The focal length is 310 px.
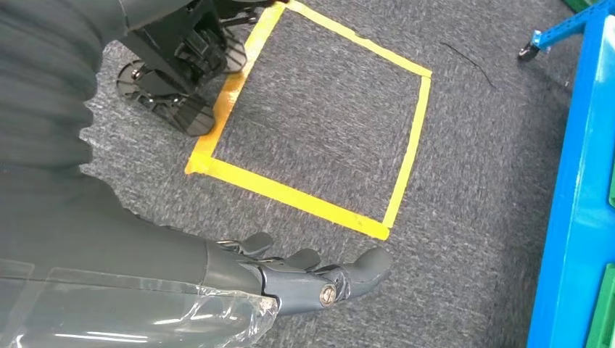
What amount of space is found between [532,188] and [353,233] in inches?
20.00

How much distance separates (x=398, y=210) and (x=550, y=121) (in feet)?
1.760

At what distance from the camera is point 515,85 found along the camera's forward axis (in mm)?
813

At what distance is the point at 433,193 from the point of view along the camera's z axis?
2.276 feet

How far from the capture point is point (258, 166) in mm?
594

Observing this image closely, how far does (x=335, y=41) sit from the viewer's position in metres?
0.678

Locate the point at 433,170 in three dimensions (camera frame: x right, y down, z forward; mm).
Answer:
(287, -17, 704)

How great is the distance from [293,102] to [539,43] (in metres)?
0.721

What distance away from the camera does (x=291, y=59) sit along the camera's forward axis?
0.643 m

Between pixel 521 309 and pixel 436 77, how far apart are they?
57.2 centimetres

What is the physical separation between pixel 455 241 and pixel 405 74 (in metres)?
0.397

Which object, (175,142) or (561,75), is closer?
(175,142)

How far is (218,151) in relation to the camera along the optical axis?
1.892ft

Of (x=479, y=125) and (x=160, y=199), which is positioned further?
(x=479, y=125)

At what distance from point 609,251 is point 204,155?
2.414ft

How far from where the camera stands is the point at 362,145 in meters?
0.665

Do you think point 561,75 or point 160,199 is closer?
point 160,199

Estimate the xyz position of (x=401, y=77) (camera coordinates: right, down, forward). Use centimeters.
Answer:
(21.9, -23.1, 71.6)

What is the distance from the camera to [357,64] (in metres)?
0.687

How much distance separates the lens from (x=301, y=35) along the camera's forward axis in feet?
2.149

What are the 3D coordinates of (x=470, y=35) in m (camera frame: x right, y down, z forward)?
(0.420, -0.364, 0.793)
